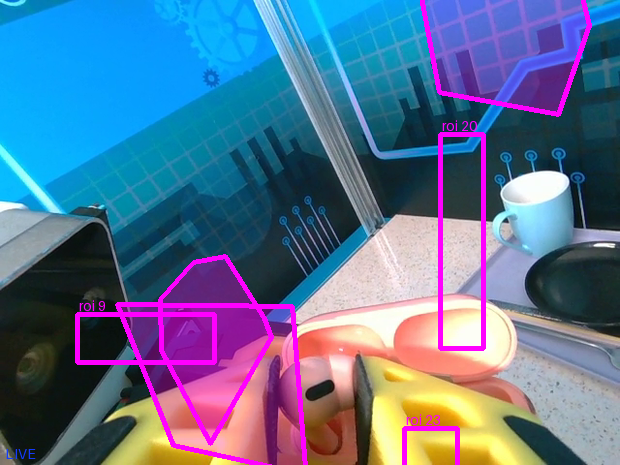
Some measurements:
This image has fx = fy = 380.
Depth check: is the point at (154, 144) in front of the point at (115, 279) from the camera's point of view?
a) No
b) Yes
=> a)
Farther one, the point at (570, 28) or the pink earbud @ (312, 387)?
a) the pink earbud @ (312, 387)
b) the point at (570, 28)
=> b)
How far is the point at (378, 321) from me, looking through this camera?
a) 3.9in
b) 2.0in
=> a)
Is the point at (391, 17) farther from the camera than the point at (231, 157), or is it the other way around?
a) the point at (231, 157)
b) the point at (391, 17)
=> a)
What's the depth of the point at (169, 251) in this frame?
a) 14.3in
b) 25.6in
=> b)
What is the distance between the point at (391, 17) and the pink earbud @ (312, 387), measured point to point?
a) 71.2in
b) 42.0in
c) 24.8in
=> c)
